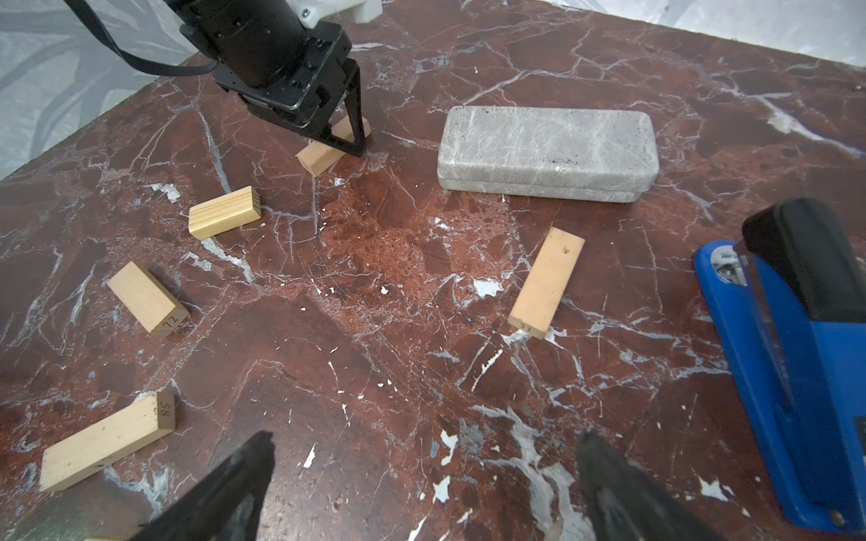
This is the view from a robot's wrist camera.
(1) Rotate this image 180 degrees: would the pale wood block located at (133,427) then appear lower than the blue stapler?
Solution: No
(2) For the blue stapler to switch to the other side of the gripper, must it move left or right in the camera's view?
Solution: Left
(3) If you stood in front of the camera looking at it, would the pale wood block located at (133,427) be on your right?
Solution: Yes
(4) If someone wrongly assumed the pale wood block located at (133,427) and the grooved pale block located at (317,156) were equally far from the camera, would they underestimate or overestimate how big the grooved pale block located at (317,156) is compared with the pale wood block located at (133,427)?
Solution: Underestimate
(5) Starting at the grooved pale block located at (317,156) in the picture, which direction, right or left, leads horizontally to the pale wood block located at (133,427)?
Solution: Left
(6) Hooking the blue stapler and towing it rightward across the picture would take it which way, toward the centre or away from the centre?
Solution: Away from the centre
